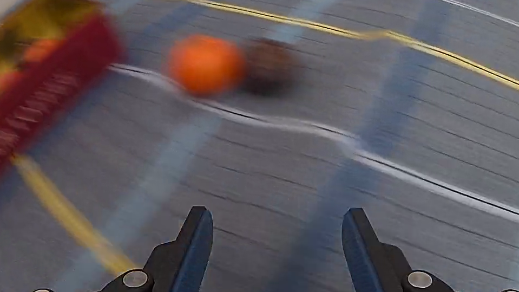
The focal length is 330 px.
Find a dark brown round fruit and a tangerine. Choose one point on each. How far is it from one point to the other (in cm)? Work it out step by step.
Dark brown round fruit: at (272, 64), depth ≈ 20.1 cm
Tangerine: at (203, 64), depth ≈ 19.6 cm
Gap in the image plane ≈ 4.2 cm
Depth gap = 20.1 - 19.6 = 0.5 cm
Straight-line distance = √(gap in the image plane² + depth gap²) = √(4.2² + 0.5²) = 4.2 cm
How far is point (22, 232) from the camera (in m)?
0.155
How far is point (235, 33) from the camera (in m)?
0.263
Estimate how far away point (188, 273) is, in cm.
8.4
